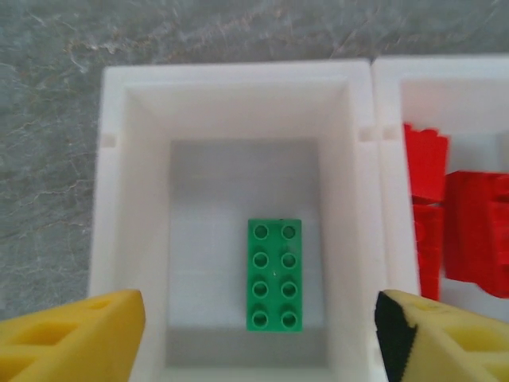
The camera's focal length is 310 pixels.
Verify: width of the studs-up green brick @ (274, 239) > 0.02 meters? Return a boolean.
True

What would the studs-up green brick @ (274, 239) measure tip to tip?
About 0.062 meters

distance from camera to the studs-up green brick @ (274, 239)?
About 0.182 meters

